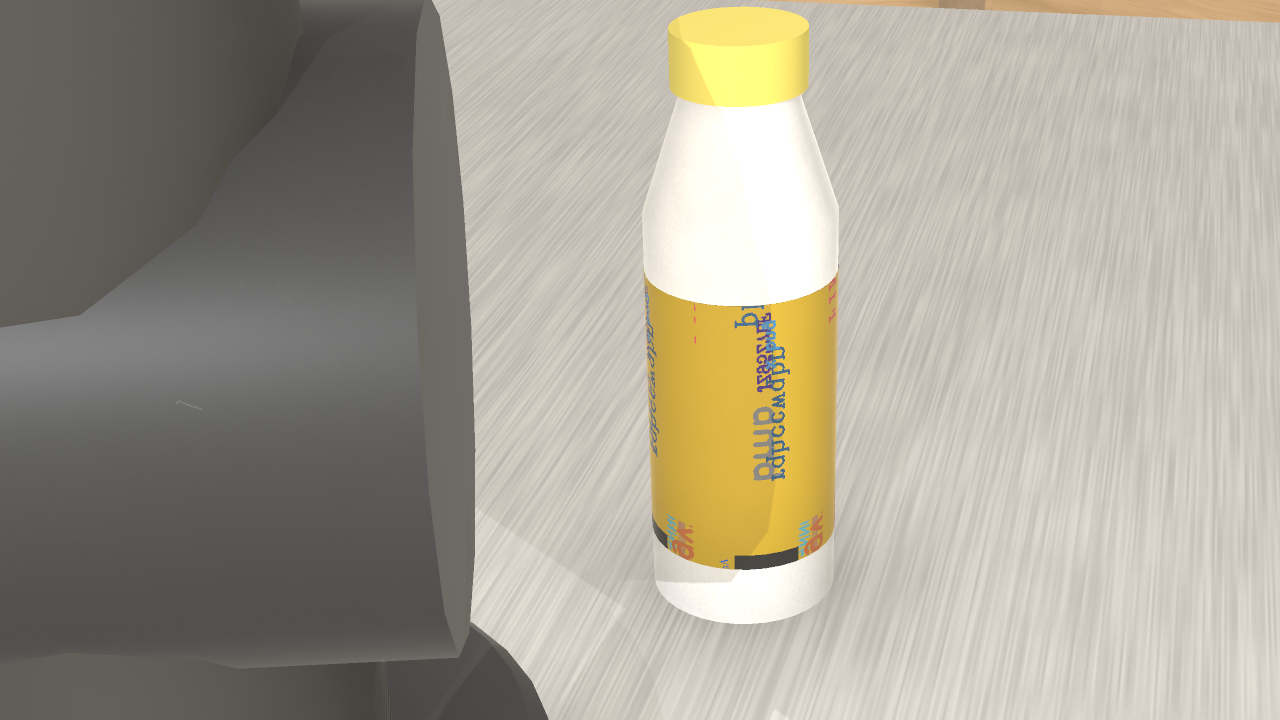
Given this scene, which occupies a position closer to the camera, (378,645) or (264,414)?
(264,414)

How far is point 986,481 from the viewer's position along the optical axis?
496 millimetres

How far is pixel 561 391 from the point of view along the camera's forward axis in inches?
21.68

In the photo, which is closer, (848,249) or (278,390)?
(278,390)

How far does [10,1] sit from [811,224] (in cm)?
21.0

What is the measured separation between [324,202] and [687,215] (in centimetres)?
15.3

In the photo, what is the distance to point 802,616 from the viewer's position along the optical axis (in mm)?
442

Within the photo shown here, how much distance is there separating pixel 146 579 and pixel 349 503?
3.3 centimetres

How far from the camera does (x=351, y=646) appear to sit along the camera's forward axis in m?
0.29

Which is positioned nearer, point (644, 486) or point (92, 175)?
point (92, 175)

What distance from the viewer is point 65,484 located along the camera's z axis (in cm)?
25.8

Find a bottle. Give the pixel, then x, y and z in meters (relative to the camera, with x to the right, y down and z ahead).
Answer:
(741, 325), at (0.022, -0.007, 0.406)

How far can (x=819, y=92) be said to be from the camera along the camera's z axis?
79.3cm

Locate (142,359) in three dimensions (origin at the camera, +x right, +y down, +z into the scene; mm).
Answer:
(-67, 0, 254)

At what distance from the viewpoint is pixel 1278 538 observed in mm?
466

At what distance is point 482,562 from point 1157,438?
0.619ft

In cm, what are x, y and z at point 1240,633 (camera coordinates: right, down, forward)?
(13.7, 6.3, 43.0)

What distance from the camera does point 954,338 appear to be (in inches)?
22.60
